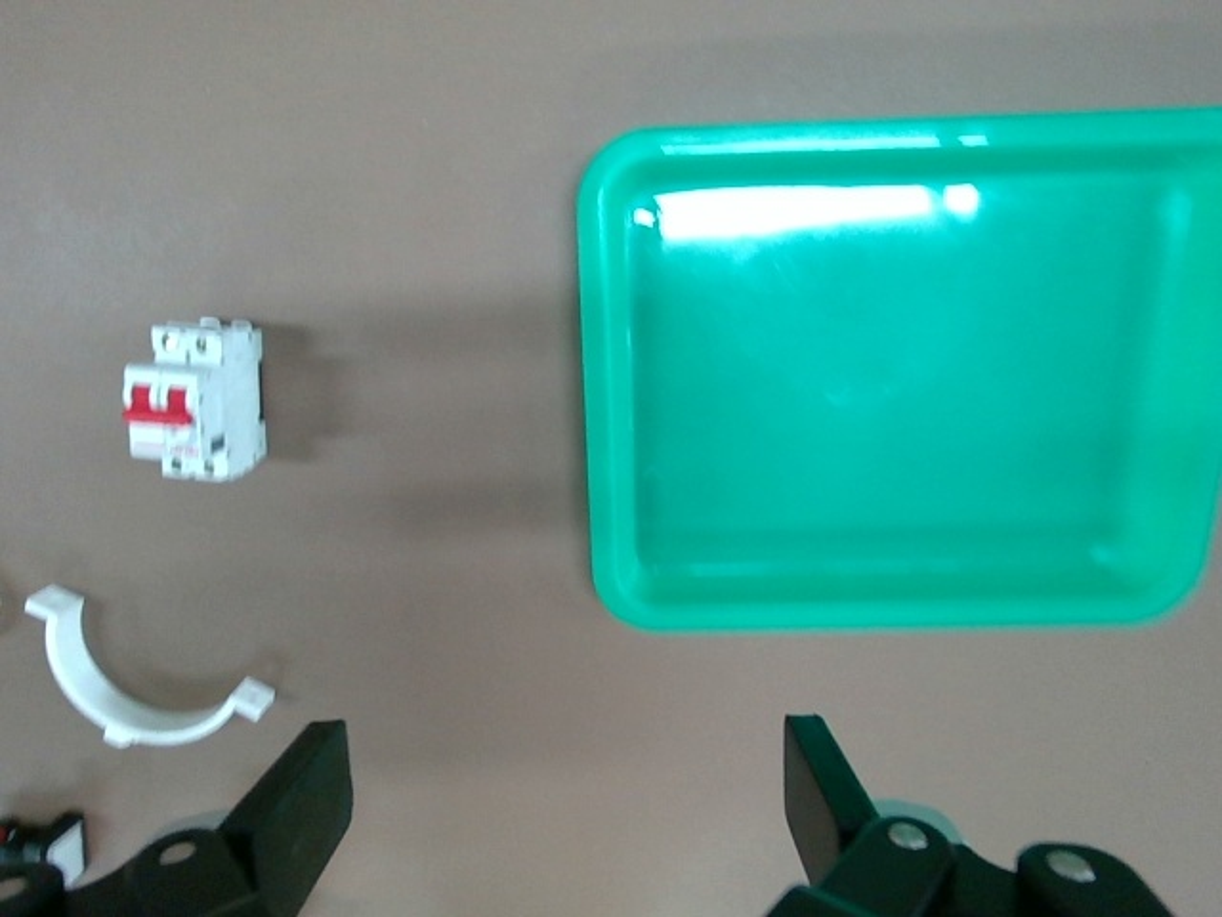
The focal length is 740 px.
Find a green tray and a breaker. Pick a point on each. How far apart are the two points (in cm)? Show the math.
Green tray: pixel (902, 362), depth ≈ 40.0 cm
Breaker: pixel (193, 405), depth ≈ 35.8 cm
Gap in the image plane ≈ 36.2 cm
Depth gap = 40.0 - 35.8 = 4.2 cm
Distance = sqrt(gap in the image plane^2 + depth gap^2) = sqrt(36.2^2 + 4.2^2) = 36.4 cm
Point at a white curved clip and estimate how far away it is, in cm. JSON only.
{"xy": [128, 721], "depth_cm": 46.4}
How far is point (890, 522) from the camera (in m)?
0.425
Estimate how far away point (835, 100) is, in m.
0.365
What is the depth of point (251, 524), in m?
0.440
